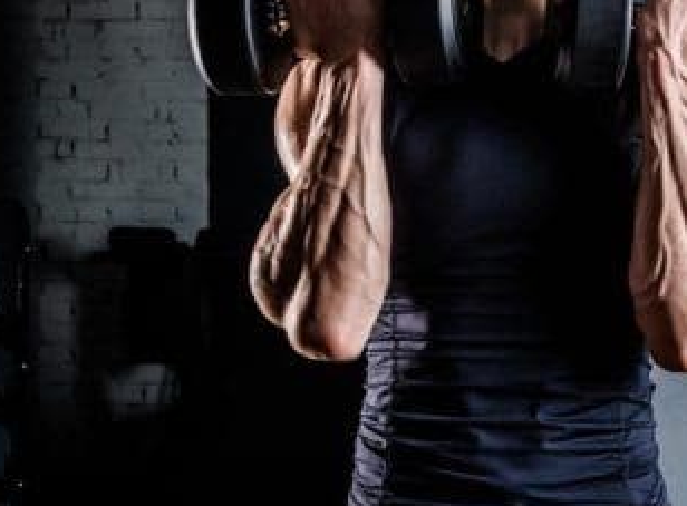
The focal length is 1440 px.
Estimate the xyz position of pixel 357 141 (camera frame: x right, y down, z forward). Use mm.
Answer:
(15, -114, 1485)

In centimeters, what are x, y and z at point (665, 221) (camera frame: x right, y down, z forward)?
(32, -3, 142)

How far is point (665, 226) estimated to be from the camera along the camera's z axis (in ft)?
4.67

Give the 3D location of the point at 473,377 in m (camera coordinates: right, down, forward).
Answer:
(0.13, 0.13, 1.47)

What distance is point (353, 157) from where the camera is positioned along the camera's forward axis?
148 cm

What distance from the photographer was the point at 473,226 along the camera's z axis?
1477 millimetres

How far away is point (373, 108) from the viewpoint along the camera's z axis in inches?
58.6

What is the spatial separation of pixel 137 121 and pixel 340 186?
160 inches

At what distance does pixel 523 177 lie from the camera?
58.4 inches

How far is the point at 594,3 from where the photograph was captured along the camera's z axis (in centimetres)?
136

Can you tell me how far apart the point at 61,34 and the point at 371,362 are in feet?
13.5

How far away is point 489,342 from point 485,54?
0.30 meters

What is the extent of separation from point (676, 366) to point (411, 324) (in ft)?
0.91

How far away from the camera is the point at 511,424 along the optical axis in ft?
4.78

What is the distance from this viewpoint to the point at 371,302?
1.49 meters

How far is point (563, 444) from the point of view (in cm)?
146

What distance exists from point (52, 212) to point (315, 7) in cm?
416
